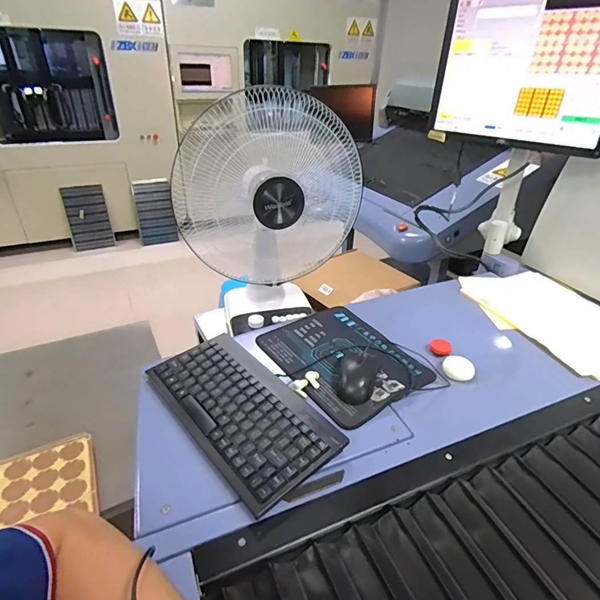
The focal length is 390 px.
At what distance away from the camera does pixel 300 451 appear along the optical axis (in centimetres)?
47.9

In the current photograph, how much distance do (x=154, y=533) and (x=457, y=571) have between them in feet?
1.065

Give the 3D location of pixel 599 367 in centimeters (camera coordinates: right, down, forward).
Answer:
(51.3, 11.6, 66.7)

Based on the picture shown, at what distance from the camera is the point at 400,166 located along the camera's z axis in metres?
2.211

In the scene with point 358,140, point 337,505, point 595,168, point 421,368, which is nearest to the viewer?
point 337,505

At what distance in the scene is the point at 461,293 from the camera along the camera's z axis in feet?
2.894

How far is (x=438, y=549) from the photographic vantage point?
16.94 inches

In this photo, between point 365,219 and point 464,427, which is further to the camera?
point 365,219

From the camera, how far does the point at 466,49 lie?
33.66 inches

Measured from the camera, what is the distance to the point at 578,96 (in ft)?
2.456

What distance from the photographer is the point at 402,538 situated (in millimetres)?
429

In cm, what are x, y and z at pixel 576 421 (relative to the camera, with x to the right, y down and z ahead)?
(41.0, 17.9, 57.6)

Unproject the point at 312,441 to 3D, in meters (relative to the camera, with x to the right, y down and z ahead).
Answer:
(0.016, 0.178, 0.492)

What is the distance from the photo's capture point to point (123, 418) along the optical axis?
3.131ft

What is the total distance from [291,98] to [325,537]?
89.2 centimetres

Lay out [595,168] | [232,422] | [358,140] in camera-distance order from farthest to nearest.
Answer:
[358,140] → [595,168] → [232,422]

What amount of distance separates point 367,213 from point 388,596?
4.885 ft

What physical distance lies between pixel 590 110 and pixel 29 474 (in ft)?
4.188

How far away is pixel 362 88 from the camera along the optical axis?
2149 millimetres

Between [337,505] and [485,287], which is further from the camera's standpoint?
[485,287]

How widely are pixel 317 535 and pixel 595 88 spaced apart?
0.897 m

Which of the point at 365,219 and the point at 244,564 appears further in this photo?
the point at 365,219

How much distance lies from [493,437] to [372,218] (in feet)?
4.196
